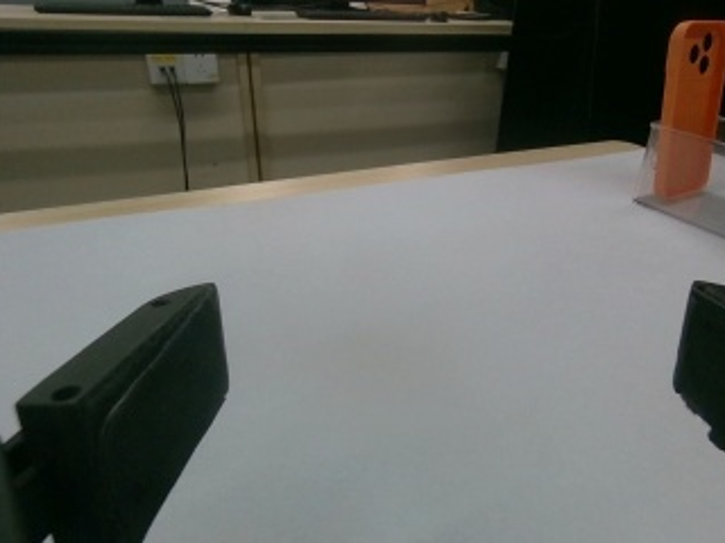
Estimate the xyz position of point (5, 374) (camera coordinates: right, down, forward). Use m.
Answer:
(-0.171, 0.050, 0.249)

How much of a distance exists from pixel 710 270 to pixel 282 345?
305 millimetres

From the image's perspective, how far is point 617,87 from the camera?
131.3 centimetres

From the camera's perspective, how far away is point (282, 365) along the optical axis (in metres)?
0.25

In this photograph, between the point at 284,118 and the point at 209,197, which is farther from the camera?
the point at 284,118

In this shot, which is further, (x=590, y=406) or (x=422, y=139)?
(x=422, y=139)

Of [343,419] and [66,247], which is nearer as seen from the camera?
[343,419]

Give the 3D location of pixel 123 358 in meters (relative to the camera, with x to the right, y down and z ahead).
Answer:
(-0.032, 0.012, 0.068)

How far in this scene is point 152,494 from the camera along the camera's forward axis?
7.1cm

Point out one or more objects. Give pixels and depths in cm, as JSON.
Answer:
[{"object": "case", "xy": [692, 102], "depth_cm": 41.7}]

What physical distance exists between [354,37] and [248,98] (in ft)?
1.50

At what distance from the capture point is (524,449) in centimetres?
20.5

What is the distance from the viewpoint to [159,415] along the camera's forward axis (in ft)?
0.24

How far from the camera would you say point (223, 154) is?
149.3 cm

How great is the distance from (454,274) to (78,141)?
4.254 ft

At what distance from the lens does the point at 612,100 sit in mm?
1340

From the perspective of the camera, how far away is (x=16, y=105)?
1.22 metres

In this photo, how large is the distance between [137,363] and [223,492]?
144 mm
